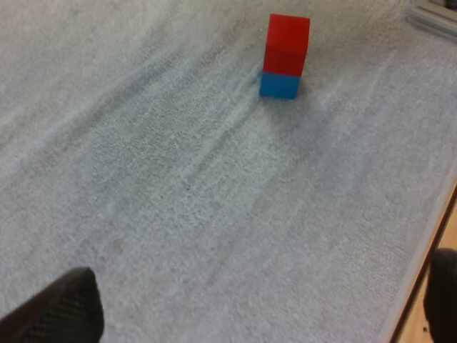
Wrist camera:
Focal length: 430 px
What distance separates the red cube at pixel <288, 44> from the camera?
~40.7 centimeters

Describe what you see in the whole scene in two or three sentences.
A red block sits on top of a blue block on a grey, cloth-like surface. Dark gripper fingers show at the lower corners, and part of a grey object is visible at the top right. A strip of light brown, wood-like material runs along the right side.

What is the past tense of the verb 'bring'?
The word 'brought'

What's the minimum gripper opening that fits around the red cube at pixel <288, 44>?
~3.8 centimeters

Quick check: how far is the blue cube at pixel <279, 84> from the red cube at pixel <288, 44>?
~4.9 centimeters

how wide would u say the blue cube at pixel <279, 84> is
~3.8 centimeters

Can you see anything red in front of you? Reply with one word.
Yes

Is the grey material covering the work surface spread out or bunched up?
It is spread out, with some faint creases.

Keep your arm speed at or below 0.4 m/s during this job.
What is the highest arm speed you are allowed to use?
The highest arm speed allowed is 0.4 m/s.

